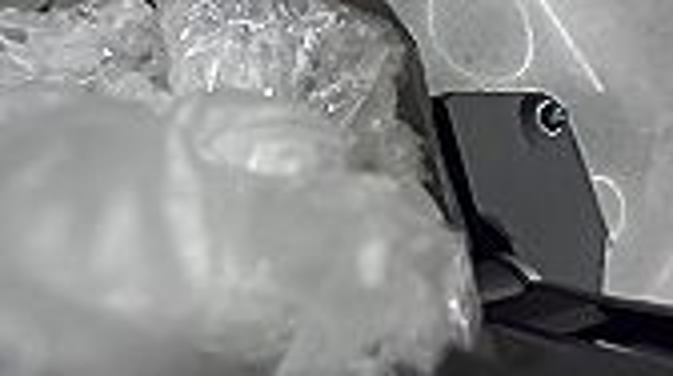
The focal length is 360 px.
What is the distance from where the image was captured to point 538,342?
0.24 m

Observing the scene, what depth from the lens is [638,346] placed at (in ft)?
0.83

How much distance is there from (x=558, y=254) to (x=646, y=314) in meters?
0.25

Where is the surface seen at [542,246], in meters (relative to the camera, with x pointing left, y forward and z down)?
(-0.292, 0.514, 0.082)

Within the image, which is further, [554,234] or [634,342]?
[554,234]

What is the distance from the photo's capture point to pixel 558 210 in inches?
21.08

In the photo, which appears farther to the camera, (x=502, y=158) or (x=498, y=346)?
(x=502, y=158)

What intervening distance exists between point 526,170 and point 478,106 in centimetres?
11.8

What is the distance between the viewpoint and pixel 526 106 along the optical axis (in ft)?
1.84

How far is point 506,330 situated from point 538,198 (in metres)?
0.33

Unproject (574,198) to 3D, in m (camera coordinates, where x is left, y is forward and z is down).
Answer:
(-0.360, 0.549, 0.015)

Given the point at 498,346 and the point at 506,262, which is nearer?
the point at 498,346

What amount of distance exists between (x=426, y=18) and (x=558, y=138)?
0.46 metres

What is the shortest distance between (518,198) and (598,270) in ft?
0.55

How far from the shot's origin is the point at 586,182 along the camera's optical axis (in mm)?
563

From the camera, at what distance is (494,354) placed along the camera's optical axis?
0.23 m

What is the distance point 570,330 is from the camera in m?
0.28

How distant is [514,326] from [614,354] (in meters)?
0.07

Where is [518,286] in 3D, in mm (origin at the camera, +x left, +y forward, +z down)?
(-198, 394, 106)

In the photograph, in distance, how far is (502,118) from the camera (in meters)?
0.54

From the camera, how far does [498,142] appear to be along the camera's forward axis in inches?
20.94
